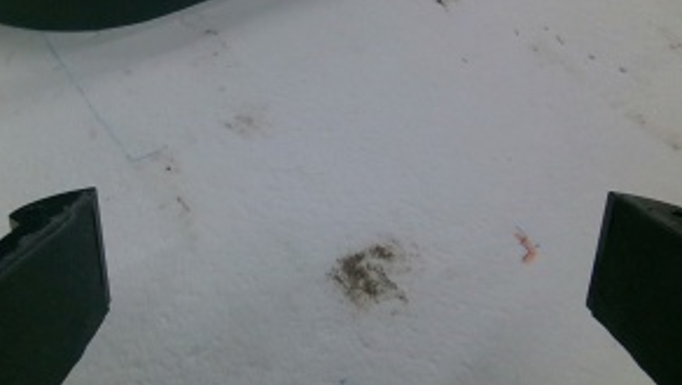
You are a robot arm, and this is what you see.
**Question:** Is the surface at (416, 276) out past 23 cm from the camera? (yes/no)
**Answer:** no

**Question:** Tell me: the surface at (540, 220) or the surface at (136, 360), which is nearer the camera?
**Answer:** surface at (136, 360)

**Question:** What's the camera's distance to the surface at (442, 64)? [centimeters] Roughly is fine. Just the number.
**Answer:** 23

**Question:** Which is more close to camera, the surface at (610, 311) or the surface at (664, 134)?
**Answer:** surface at (610, 311)

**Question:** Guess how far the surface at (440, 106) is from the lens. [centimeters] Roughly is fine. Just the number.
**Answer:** 21

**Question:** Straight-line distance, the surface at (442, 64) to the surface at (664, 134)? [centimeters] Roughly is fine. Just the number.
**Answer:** 9

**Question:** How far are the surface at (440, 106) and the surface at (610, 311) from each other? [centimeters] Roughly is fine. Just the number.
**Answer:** 13

